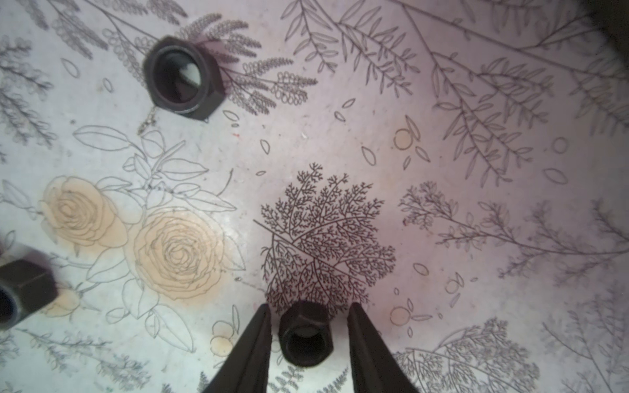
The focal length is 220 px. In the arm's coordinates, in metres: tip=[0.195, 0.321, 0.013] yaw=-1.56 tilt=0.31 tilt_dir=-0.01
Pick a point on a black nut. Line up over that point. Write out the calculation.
Black nut: pixel (182, 71)
Spot straight below the gripper: (308, 318)
Offset right in the image ≈ -0.045 m
Offset up in the image ≈ 0.091 m
Image right, in the arm's axes = (cos(yaw), sin(yaw)) = (cos(-1.56), sin(-1.56)) = (0.011, -1.000)
Image up, in the arm's axes = (-sin(yaw), cos(yaw)) = (1.000, 0.011)
Move = offset right × image right + offset up × image up = -0.045 × (0.011, -1.000) + 0.091 × (1.000, 0.011) = (0.091, 0.046) m
New position = tip + move = (0.195, 0.321) + (0.091, 0.046) = (0.286, 0.367) m
Length of the move = √(0.091² + 0.046²) = 0.102 m
Already lined up (within 0.02 m)? 0.102 ≥ 0.02, so no
